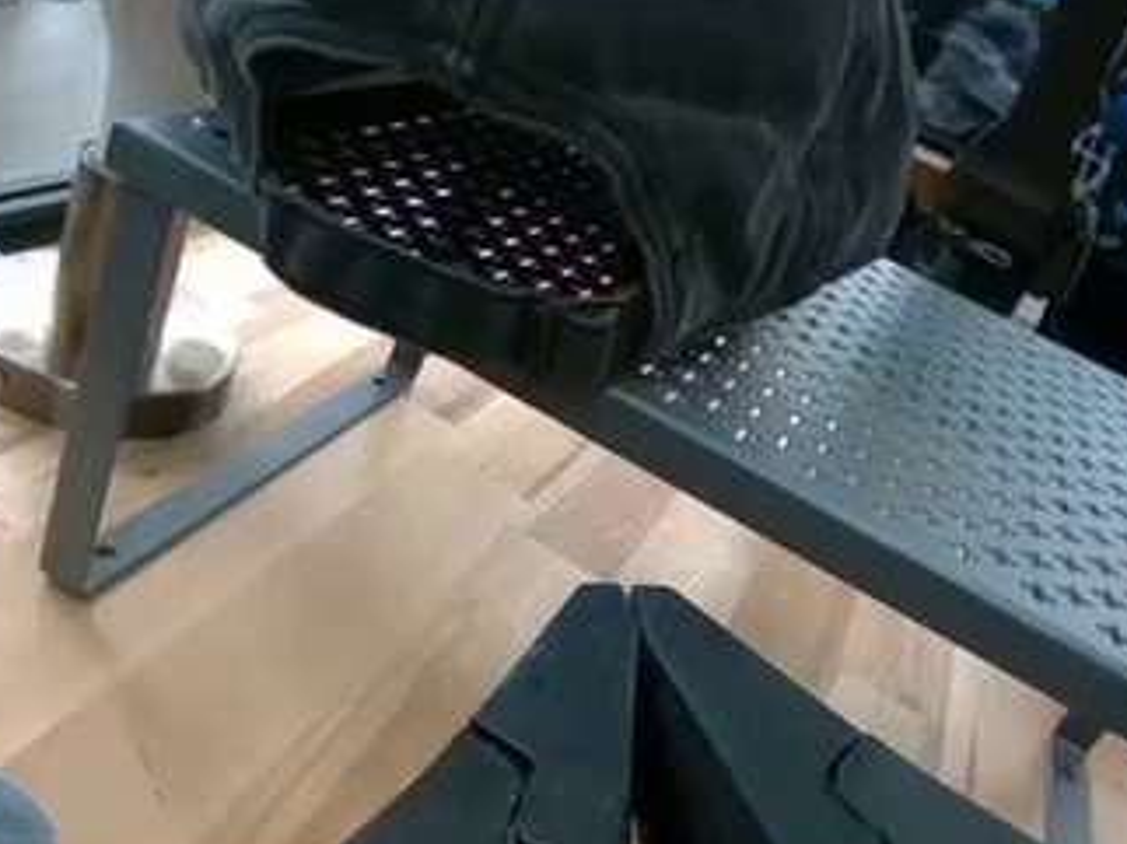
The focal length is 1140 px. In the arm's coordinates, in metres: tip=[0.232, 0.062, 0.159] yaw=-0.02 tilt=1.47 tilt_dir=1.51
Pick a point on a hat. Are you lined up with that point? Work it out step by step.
Hat: at (544, 61)
Spot straight below the gripper: below the picture
Gap right in the picture ≈ -0.018 m
Gap up in the picture ≈ 0.152 m
Picture right, in the arm's axes = (cos(yaw), sin(yaw)) = (cos(-0.02), sin(-0.02)) = (1.000, -0.020)
Picture up, in the arm's axes = (-sin(yaw), cos(yaw)) = (0.020, 1.000)
Move = gap right × picture right + gap up × picture up = -0.018 × (1.000, -0.020) + 0.152 × (0.020, 1.000) = (-0.015, 0.152) m
Goal = tip + move = (0.232, 0.062) + (-0.015, 0.152) = (0.217, 0.214) m
Distance to move = √((-0.015)² + 0.152²) = 0.153 m
Lined up (within 0.02 m)? 0.153 ≥ 0.02, so no
